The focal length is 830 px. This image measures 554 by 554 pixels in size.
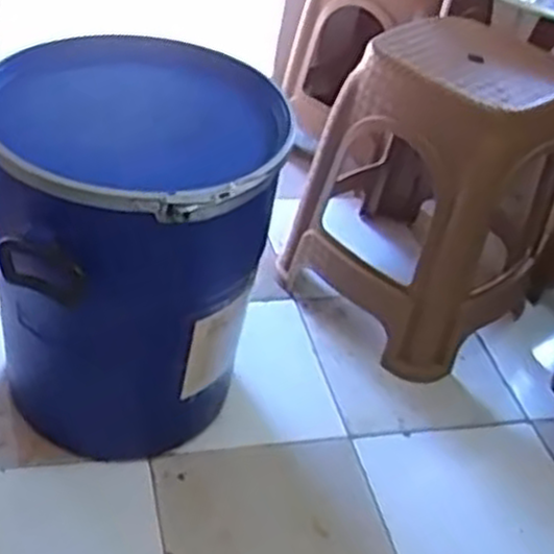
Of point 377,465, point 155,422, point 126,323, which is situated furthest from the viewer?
point 377,465

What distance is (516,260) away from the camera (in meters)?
1.424

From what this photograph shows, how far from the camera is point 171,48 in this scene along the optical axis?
1.049 m

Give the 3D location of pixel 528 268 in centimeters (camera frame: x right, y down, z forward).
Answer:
(41.6, -1.6, 141.3)

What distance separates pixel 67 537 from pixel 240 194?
0.478 m

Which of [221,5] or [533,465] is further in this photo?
[221,5]

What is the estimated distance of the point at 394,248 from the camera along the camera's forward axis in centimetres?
157.8

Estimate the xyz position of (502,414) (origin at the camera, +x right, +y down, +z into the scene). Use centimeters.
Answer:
(34.1, 20.8, 130.6)

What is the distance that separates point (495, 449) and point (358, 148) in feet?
2.129

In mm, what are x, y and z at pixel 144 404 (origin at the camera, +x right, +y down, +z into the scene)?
(-168, 160, 1048)

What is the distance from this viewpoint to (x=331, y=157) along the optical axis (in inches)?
49.58

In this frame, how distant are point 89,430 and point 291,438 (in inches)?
11.76

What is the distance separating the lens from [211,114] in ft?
3.336

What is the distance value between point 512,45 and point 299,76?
1.358 feet

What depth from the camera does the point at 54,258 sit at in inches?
33.62

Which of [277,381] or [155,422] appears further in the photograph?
[277,381]

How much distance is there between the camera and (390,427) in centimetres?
123.7

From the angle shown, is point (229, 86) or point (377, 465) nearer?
point (229, 86)

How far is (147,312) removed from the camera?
3.139ft

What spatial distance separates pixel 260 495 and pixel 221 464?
66 mm

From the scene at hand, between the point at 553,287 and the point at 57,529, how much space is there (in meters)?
0.899

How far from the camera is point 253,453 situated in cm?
116.7

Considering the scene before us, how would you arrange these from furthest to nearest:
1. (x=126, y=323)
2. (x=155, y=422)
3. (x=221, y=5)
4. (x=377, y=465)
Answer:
(x=221, y=5), (x=377, y=465), (x=155, y=422), (x=126, y=323)
